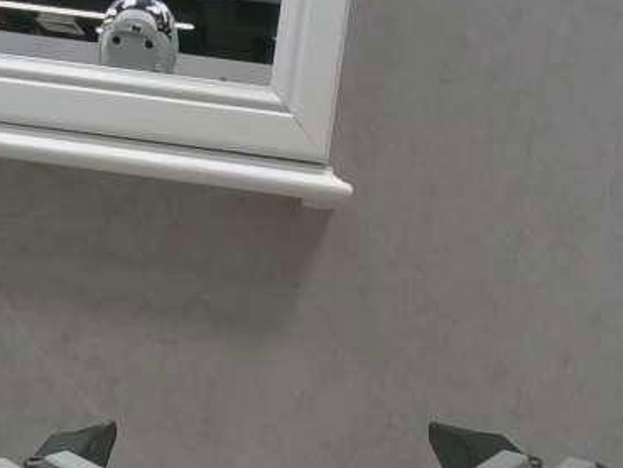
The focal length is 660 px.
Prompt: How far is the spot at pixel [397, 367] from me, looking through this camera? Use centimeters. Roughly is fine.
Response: 58 centimeters

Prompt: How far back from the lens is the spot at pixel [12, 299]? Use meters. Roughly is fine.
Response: 0.56 meters

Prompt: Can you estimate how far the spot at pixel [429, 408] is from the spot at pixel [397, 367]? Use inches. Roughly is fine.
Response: 2 inches

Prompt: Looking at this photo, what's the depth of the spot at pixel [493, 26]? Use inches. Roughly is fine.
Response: 23 inches

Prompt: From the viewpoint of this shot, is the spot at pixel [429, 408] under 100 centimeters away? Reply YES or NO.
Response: YES

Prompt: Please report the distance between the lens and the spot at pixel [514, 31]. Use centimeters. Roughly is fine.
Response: 58 centimeters

